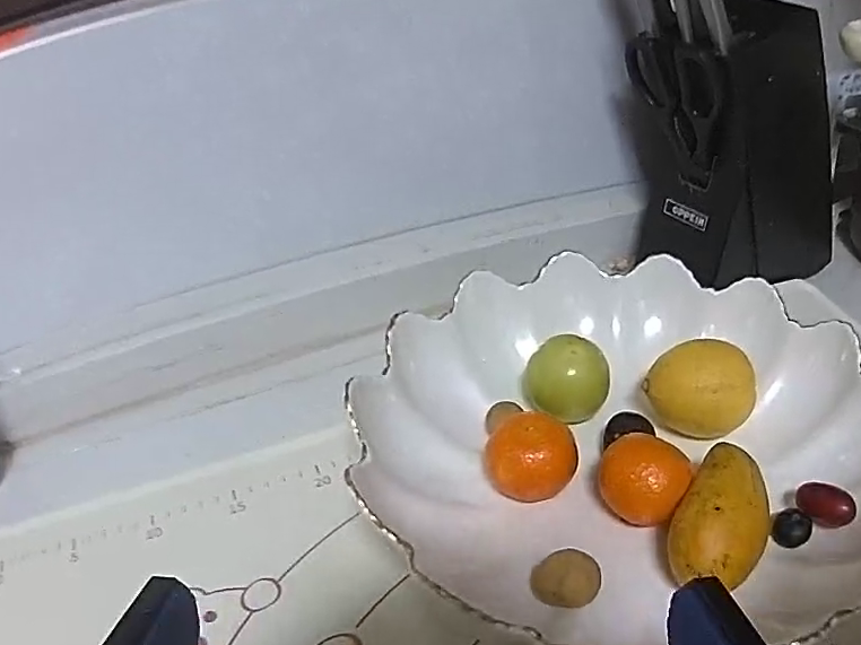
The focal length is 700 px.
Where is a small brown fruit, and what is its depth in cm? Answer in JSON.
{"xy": [566, 576], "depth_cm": 28.7}
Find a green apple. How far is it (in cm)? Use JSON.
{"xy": [566, 376], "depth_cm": 37.4}
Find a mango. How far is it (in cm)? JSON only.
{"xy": [719, 516], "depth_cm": 27.5}
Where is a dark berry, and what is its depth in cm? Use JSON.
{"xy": [792, 528], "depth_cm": 30.4}
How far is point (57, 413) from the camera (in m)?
0.43
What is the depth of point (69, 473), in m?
0.40
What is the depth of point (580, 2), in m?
0.43
